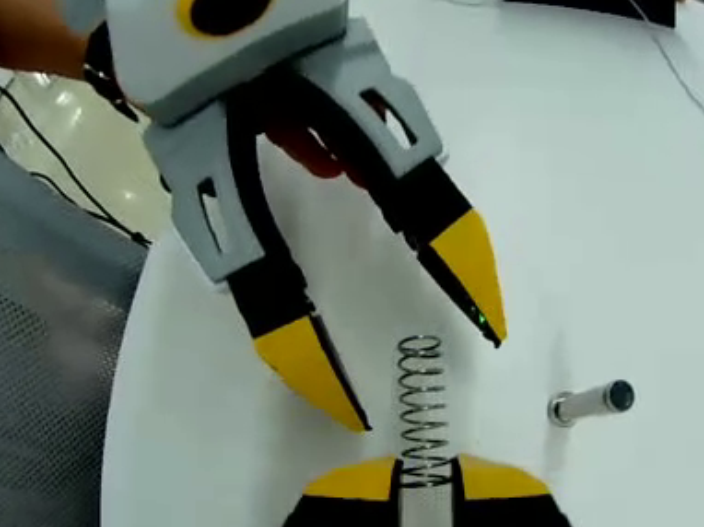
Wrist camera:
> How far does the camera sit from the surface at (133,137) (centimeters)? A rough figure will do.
149 cm
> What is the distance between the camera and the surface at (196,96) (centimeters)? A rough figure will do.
10 cm
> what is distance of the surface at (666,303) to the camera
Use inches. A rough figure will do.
6 in
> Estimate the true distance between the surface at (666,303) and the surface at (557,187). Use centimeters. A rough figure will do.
9 cm
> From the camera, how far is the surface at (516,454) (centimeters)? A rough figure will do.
15 cm
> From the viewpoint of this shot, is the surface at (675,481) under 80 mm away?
no
